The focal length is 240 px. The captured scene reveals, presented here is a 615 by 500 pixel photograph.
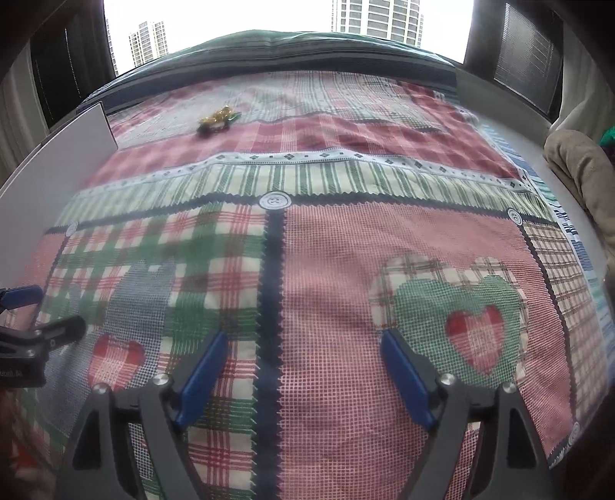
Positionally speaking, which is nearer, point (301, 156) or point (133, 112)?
point (301, 156)

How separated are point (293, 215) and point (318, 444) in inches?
5.75

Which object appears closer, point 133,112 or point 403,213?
point 403,213

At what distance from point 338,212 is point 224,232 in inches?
3.30

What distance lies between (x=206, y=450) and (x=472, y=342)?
0.160 m

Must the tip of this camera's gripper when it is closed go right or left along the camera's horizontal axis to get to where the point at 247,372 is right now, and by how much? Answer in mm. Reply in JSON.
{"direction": "left", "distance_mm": 29}

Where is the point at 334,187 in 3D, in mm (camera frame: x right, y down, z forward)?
(26, -65, 190)

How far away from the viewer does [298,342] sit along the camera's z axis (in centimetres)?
11.8

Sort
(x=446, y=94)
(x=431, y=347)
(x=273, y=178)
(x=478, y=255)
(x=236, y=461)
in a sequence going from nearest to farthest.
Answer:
(x=236, y=461) < (x=431, y=347) < (x=478, y=255) < (x=273, y=178) < (x=446, y=94)

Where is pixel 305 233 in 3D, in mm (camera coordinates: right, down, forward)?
(1, -22, 160)

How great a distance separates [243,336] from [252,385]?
0.089ft

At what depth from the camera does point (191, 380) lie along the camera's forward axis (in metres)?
0.070

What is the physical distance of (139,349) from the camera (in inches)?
4.35

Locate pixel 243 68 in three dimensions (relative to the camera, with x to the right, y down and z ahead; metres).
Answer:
(-0.167, -0.551, 0.478)

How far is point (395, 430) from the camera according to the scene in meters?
0.090

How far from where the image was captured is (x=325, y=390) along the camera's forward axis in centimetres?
10.5

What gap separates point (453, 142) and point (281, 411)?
0.384 meters

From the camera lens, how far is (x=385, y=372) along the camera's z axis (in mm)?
109

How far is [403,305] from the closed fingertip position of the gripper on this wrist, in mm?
59

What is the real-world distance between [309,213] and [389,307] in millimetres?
87

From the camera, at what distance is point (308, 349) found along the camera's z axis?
116 millimetres

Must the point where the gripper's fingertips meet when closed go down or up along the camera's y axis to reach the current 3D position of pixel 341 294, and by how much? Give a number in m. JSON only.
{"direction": "up", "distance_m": 0.020}

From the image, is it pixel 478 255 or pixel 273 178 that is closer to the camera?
pixel 478 255

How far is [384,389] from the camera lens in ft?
0.340

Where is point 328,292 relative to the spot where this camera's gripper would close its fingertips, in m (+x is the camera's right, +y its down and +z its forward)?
(0.013, -0.021, 0.006)

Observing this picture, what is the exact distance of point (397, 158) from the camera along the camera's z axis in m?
0.224

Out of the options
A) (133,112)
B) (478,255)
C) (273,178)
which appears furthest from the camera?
(133,112)
